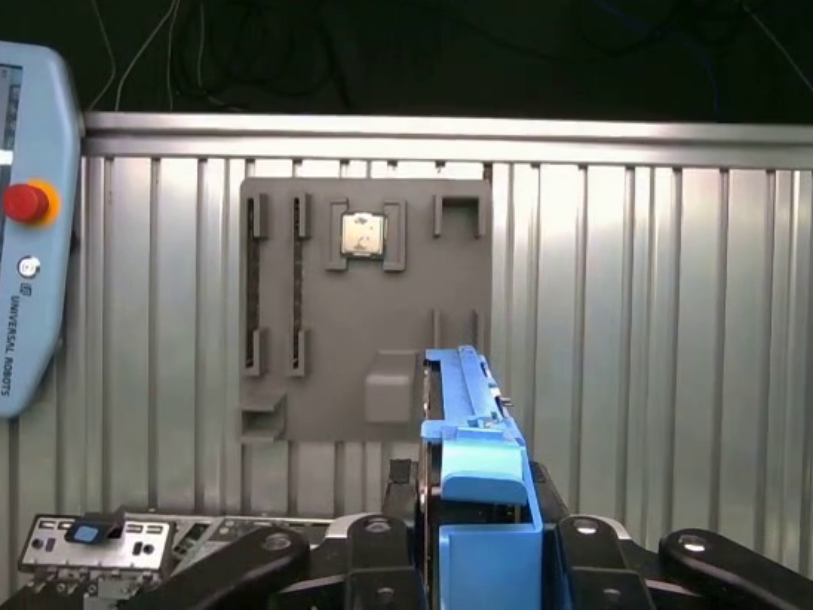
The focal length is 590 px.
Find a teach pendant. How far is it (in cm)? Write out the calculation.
Location: (2, 256)
Edges: (19, 43), (19, 413)
Size in the image = 413 - 43 = 370 px
Physical size ≈ 29.0 cm
Distance from the camera = focal length × physical size / size in the image = 590 × 29.0 / 370 = 46.2 cm
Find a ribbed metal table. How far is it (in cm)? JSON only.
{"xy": [699, 345], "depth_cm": 49.1}
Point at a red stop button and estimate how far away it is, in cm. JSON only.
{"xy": [24, 202], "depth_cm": 43.3}
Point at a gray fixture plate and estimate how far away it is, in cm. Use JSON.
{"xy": [315, 389], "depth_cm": 48.3}
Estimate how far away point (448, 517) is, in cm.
12.5
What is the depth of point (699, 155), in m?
0.488
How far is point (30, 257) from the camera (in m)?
0.453
